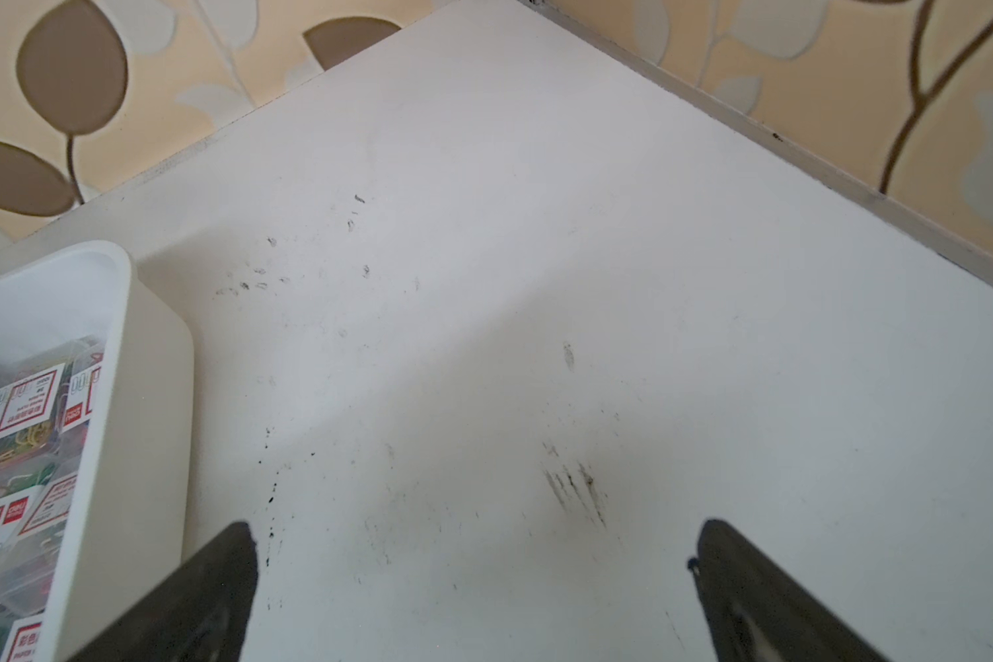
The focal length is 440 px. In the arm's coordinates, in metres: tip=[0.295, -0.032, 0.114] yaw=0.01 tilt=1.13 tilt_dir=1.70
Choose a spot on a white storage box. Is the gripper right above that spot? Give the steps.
White storage box: at (72, 296)
Going straight down, the gripper lands at: (539, 601)
Error right in the image ≈ -0.272 m
Error up in the image ≈ 0.150 m
Image right, in the arm's axes = (cos(yaw), sin(yaw)) = (cos(0.01), sin(0.01)) = (1.000, 0.010)
Image up, in the arm's axes = (-sin(yaw), cos(yaw)) = (-0.010, 1.000)
Move = error right * image right + error up * image up = -0.272 * (1.000, 0.010) + 0.150 * (-0.010, 1.000) = (-0.274, 0.147) m
Goal = tip + move = (0.295, -0.032) + (-0.274, 0.147) = (0.021, 0.115) m
Length of the move = sqrt((-0.274)^2 + 0.147^2) = 0.311 m
Lined up (within 0.02 m)? 0.311 >= 0.02, so no
